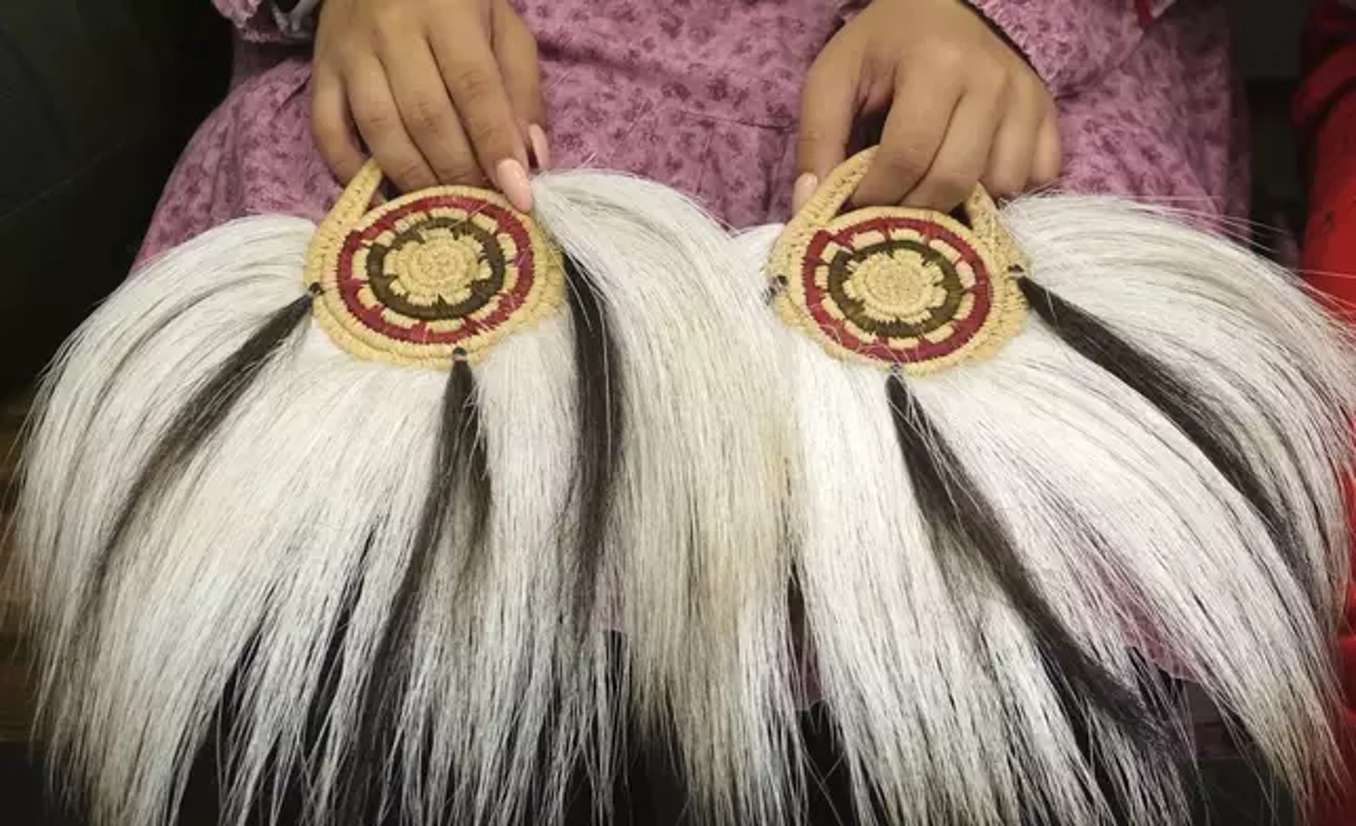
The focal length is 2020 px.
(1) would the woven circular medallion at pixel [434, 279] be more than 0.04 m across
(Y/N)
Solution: Y
